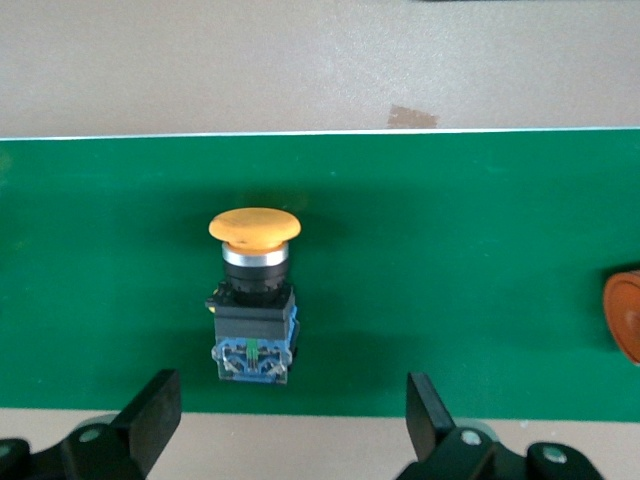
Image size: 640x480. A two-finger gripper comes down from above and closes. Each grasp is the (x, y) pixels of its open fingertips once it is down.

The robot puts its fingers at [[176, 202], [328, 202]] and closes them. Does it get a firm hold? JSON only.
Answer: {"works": false, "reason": "slips"}

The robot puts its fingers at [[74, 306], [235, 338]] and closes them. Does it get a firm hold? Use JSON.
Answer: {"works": false, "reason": "finger_hits_object"}

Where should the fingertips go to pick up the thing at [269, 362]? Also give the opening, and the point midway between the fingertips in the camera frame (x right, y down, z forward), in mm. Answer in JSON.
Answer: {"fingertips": [[196, 286], [319, 293]], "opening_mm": 59, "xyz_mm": [-31, 23, 185]}

